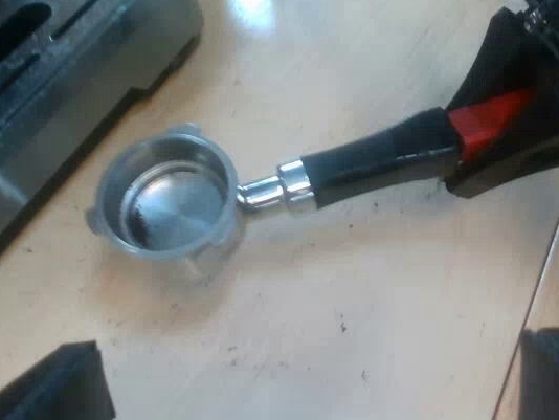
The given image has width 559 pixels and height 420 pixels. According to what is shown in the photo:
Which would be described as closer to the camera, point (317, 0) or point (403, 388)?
point (403, 388)

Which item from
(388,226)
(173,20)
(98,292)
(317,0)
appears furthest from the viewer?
(317,0)

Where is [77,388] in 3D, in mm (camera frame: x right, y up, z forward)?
(-33, -29, 105)

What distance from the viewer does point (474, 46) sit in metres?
0.441

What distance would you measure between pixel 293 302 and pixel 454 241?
9.8cm

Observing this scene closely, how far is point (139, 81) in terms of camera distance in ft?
1.229

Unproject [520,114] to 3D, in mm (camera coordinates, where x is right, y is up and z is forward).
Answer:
(104, 41, 275)

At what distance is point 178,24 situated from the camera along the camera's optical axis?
1.285 ft

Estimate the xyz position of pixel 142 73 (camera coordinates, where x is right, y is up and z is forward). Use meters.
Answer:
(-0.079, 0.079, 0.374)

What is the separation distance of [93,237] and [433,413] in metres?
0.193

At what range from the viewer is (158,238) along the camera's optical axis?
0.287 metres

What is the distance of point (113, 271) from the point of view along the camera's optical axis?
0.325 meters

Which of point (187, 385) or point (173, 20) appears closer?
point (187, 385)

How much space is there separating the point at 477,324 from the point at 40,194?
0.793 ft

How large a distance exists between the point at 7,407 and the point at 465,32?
424 millimetres

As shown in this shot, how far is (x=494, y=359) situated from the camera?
1.010 ft

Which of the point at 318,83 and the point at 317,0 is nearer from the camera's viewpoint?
the point at 318,83

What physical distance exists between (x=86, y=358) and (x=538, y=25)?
0.231 metres

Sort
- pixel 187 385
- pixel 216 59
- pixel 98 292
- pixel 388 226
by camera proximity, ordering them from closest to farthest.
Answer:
pixel 187 385, pixel 98 292, pixel 388 226, pixel 216 59

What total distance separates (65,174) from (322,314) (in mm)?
164

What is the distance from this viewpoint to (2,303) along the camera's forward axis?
0.312m

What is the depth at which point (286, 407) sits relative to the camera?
0.289 metres

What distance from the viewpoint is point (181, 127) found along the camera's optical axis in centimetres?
38.5
